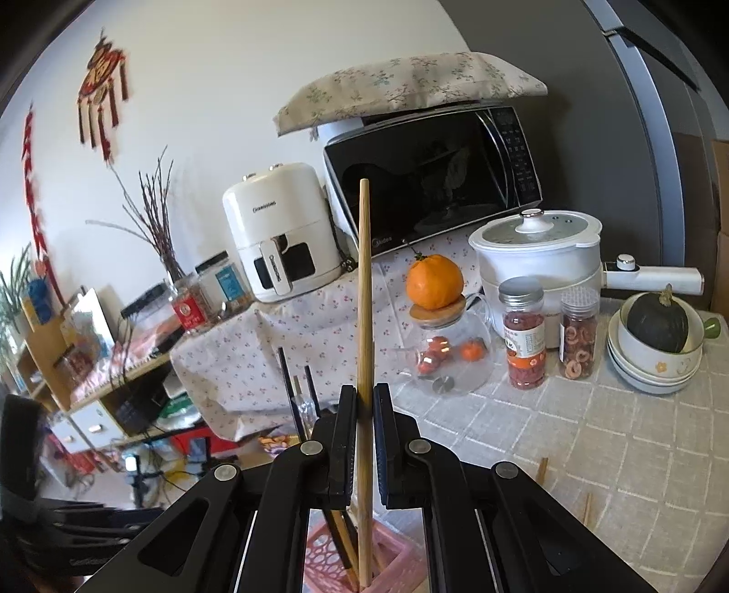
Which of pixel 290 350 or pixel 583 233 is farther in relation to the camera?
pixel 290 350

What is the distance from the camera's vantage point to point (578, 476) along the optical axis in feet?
0.653

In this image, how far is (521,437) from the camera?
0.282 metres

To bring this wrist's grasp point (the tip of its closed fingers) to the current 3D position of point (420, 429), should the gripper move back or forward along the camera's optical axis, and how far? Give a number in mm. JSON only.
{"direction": "forward", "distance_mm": 232}

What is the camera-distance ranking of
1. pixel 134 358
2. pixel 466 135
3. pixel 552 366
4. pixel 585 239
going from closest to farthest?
1. pixel 585 239
2. pixel 552 366
3. pixel 466 135
4. pixel 134 358

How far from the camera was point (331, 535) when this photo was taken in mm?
181

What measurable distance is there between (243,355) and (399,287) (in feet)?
1.320

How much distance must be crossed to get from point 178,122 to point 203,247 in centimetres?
46.3

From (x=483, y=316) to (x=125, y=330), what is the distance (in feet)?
3.503

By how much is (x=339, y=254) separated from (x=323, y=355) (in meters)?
0.237

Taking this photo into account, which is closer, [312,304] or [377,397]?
[377,397]

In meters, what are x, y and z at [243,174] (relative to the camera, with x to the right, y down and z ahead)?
(-0.376, -0.447, 0.716)

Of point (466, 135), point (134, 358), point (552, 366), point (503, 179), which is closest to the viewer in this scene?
point (552, 366)

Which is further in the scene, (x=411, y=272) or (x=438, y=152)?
(x=438, y=152)

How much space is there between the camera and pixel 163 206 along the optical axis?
66.9cm

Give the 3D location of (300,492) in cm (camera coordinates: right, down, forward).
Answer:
(-1.7, 4.4, 6.1)

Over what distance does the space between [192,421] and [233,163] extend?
780 millimetres

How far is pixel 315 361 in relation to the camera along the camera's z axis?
64.6cm

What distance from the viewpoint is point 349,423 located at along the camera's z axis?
0.309 ft

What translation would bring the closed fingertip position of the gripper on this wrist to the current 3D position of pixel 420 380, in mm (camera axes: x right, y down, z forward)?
(88, 61, 321)

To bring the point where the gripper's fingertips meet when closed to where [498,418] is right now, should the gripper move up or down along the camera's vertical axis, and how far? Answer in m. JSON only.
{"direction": "down", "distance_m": 0.091}

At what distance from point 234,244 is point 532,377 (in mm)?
686

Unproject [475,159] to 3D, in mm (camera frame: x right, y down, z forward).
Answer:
(230, -341, 492)

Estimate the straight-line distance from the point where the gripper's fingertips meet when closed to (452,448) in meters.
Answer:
0.244

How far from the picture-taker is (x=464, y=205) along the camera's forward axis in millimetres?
535

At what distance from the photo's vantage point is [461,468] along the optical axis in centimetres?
6.8

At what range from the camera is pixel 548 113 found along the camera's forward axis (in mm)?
478
